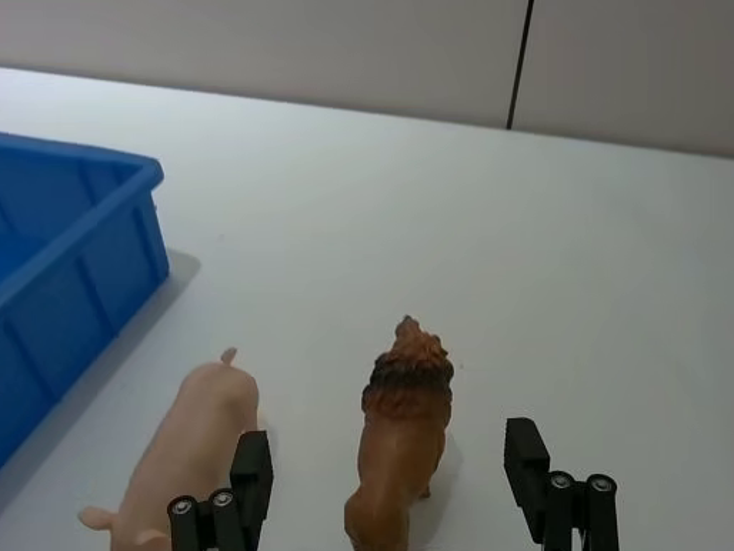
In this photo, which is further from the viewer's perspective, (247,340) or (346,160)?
(346,160)

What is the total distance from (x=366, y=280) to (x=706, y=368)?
19.2cm

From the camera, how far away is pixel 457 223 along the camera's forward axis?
1.288ft

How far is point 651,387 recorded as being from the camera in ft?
0.919

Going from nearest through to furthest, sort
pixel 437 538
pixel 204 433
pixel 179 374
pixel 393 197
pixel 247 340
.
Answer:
pixel 204 433
pixel 437 538
pixel 179 374
pixel 247 340
pixel 393 197

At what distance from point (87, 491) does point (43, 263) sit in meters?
0.098

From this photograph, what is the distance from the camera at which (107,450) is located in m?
0.249

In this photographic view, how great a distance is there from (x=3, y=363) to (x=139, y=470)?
0.291ft

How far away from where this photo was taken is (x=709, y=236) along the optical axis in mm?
379

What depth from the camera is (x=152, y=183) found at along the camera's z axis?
298mm

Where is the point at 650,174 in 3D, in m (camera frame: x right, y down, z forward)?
(0.223, -0.079, 0.442)

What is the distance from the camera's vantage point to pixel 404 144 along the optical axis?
482 millimetres

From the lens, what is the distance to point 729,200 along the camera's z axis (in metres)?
0.413

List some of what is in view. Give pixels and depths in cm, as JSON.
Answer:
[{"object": "box", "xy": [4, 311], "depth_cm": 22.0}, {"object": "table", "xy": [631, 267], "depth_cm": 35.5}, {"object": "pig", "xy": [182, 448], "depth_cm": 18.6}]

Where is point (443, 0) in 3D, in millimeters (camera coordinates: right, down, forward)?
(62, -223, 462)

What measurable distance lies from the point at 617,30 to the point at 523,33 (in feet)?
0.234

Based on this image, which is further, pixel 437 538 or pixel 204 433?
pixel 437 538

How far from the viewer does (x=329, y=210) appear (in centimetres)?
40.4
